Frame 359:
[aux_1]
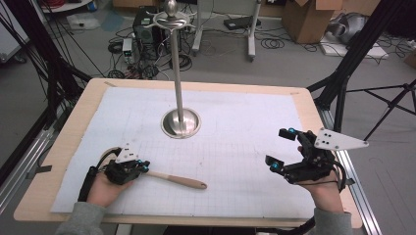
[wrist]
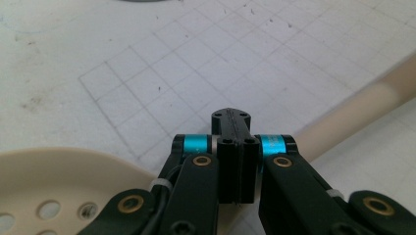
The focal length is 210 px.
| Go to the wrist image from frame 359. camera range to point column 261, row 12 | 0.160 m |
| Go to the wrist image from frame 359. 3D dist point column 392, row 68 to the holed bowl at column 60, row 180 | 0.192 m |
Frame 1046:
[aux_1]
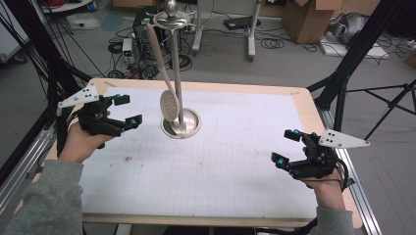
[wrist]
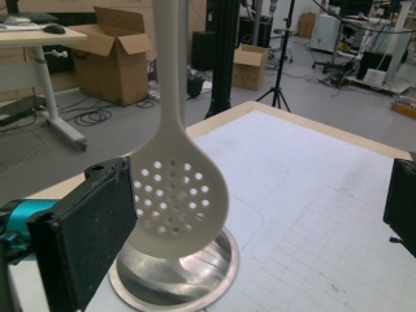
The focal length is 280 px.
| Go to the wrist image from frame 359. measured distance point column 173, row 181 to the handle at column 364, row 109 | 0.110 m |
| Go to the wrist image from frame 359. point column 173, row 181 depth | 0.069 m |
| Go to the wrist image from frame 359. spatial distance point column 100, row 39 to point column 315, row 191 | 0.160 m |
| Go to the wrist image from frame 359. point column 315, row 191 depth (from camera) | 0.056 m |
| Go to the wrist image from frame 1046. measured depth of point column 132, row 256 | 0.323 m |
